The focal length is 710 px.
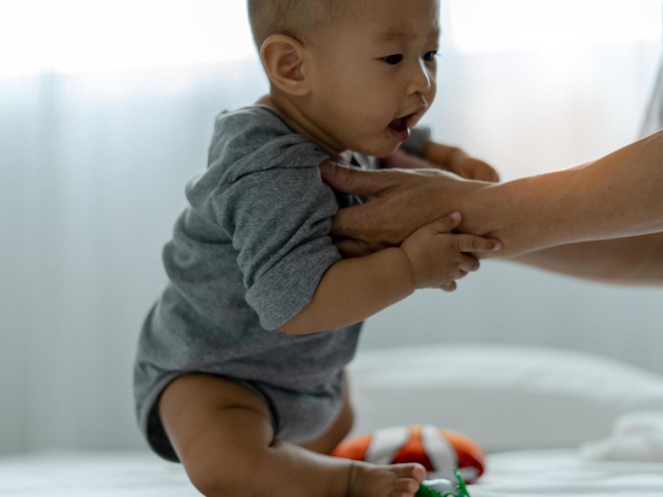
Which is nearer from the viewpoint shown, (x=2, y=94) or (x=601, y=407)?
(x=601, y=407)

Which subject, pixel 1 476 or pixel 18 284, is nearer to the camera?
pixel 1 476

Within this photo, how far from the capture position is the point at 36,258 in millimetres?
1874

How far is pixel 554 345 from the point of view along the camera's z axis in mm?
1912

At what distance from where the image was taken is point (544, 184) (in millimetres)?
744

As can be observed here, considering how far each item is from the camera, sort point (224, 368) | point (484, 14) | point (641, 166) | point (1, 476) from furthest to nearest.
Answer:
point (484, 14)
point (1, 476)
point (224, 368)
point (641, 166)

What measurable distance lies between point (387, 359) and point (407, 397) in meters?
0.16

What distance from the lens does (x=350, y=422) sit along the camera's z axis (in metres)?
1.13

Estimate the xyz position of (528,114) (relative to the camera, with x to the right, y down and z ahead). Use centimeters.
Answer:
(51, -35, 184)

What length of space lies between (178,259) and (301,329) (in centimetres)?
25

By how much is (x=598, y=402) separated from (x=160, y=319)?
838 mm

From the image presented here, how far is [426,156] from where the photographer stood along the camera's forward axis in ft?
3.42

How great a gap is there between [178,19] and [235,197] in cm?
120

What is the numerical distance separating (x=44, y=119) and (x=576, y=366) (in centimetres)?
144

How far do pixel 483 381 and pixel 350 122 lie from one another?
76 centimetres

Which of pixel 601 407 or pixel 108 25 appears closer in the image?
pixel 601 407

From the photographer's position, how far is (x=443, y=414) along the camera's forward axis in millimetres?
1341

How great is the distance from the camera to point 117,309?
6.14 feet

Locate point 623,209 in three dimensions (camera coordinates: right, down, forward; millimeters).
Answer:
(288, -38, 698)

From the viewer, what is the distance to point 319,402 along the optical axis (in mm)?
956

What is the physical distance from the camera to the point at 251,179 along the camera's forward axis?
0.72 m

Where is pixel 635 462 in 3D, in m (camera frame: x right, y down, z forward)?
(0.45, 0.32, 1.04)

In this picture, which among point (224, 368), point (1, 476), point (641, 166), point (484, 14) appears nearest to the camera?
point (641, 166)
